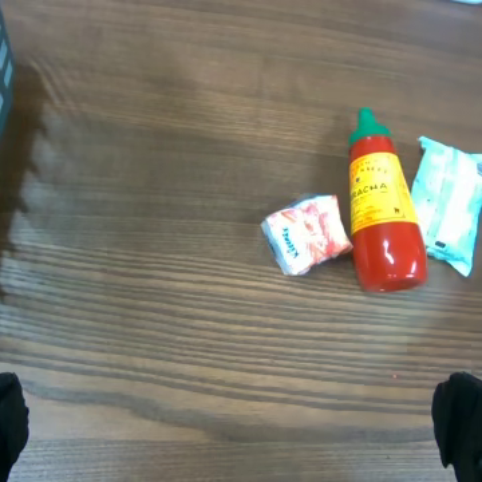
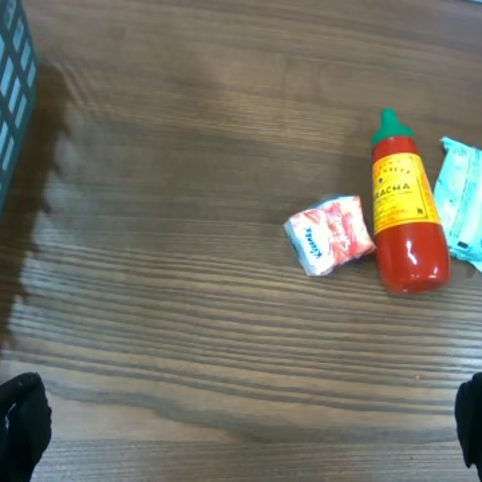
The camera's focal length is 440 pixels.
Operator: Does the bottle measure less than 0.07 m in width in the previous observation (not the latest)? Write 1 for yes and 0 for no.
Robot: 1
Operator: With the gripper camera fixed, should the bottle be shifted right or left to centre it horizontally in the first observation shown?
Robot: left
